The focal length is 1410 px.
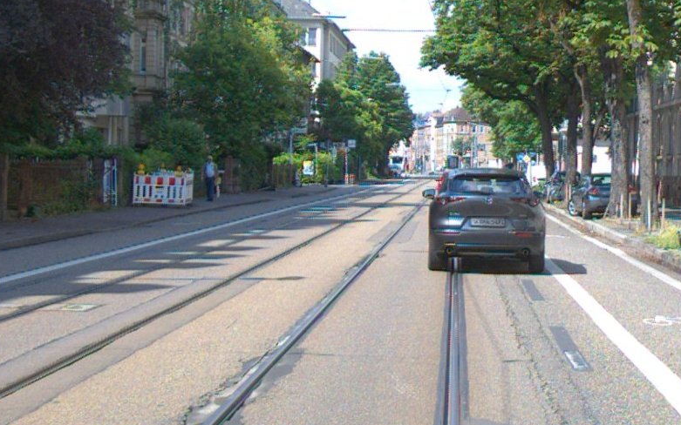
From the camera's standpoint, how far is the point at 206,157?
65.3 metres

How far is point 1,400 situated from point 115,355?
2276 mm

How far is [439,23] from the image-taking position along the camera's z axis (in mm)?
58642

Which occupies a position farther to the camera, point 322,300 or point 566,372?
point 322,300

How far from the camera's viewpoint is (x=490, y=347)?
12368 millimetres

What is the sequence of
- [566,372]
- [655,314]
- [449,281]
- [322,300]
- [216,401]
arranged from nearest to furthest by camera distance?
[216,401], [566,372], [655,314], [322,300], [449,281]

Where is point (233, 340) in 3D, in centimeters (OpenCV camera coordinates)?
(-96, 109, 1290)

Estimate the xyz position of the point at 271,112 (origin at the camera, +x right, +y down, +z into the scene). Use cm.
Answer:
(-355, -501, 7431)

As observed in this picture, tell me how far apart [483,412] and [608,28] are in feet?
101

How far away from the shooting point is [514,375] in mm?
10659

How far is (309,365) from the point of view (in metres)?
11.1

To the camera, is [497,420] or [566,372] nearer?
[497,420]

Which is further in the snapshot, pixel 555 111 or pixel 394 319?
pixel 555 111

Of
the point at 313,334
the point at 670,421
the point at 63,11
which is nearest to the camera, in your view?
the point at 670,421

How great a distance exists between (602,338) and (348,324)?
2581mm

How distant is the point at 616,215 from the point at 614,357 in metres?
29.2

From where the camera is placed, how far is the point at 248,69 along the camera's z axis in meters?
73.8

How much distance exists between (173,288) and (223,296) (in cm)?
127

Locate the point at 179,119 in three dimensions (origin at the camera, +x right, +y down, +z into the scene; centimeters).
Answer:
(-804, -447, 7194)

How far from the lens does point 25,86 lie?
110 ft

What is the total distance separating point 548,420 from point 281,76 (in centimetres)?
6595

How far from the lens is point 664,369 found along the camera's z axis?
36.0 ft

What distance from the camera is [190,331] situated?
43.7 feet
